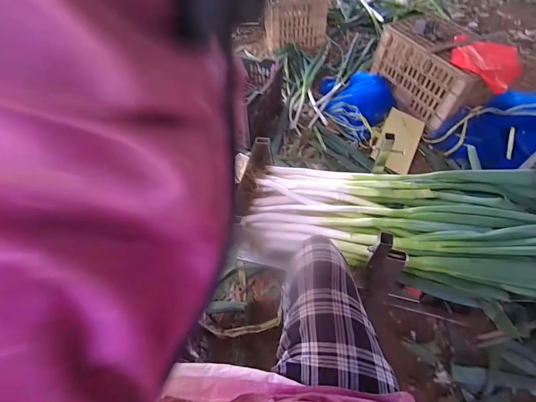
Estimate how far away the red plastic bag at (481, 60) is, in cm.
113.9
